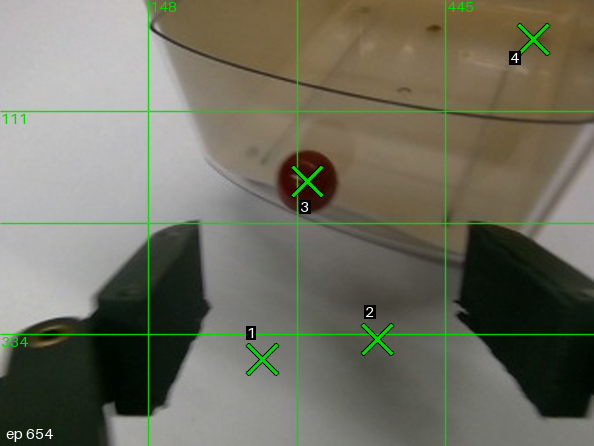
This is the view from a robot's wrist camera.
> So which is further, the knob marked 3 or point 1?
Point 1.
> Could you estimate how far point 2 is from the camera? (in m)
Around 0.142m.
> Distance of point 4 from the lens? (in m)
Around 0.224m.
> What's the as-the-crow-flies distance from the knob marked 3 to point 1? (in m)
Around 0.067m.
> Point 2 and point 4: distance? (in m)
Around 0.196m.
